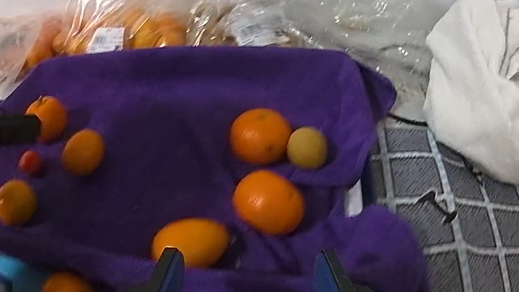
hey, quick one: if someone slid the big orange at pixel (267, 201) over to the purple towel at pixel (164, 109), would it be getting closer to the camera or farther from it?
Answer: Farther
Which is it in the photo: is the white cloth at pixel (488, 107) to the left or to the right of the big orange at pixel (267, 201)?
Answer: Right
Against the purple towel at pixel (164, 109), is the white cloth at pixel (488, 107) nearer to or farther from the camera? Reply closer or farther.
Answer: Closer
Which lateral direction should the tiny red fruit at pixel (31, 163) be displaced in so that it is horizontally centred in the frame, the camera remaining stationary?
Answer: Right
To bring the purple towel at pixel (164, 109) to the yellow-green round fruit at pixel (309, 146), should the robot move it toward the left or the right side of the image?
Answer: Right
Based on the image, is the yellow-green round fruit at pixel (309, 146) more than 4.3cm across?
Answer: No
